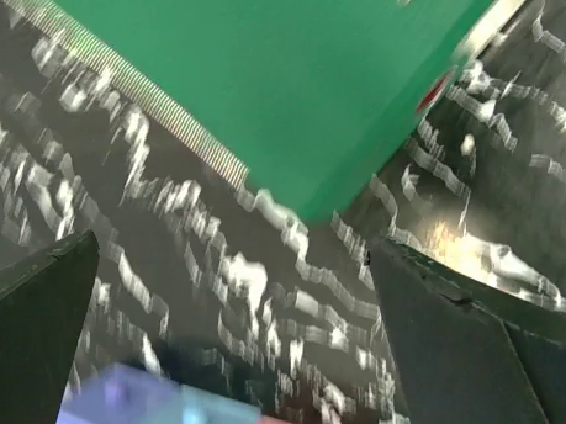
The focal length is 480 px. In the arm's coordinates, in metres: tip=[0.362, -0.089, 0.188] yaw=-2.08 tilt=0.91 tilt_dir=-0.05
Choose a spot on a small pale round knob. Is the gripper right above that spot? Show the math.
Small pale round knob: at (195, 418)
Where the gripper would land: (373, 194)
Error right in the image: about -0.109 m
Error up in the image: about -0.164 m
Image right, in the arm's axes = (cos(yaw), sin(yaw)) = (cos(-2.08), sin(-2.08)) = (-0.487, -0.873)
Image up, in the arm's axes = (-sin(yaw), cos(yaw)) = (0.873, -0.487)
Move = error right * image right + error up * image up = -0.109 * (-0.487, -0.873) + (-0.164) * (0.873, -0.487) = (-0.090, 0.175) m
New position = tip + move = (0.362, -0.089) + (-0.090, 0.175) = (0.272, 0.086) m
Length of the move = sqrt((-0.090)^2 + 0.175^2) = 0.197 m
Lined up (within 0.02 m)? 0.197 >= 0.02, so no
